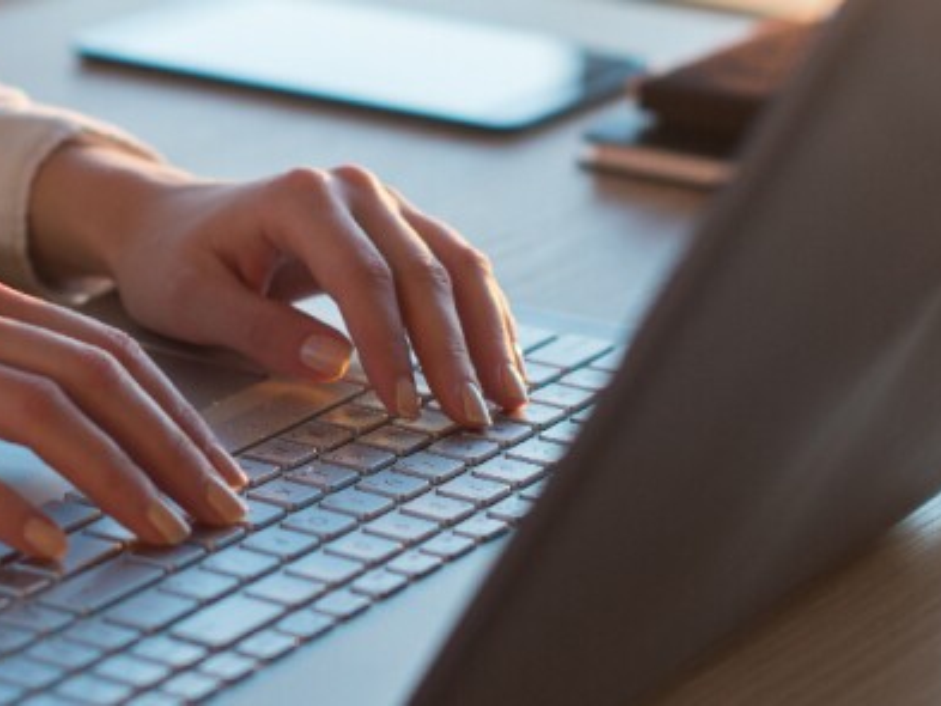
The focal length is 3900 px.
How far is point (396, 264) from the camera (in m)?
0.953
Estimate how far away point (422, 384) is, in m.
0.937
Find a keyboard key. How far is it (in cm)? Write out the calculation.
Position in the image: (101, 587)
Edges: (44, 604), (161, 568)
Apparent size = √((161 - 44)² + (604 - 568)²) = 122 px
Real size ≈ 2.5 cm
Distance = focal length × real size / apparent size = 3900 × 2.5 / 122 = 79.9 cm
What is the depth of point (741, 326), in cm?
69.7
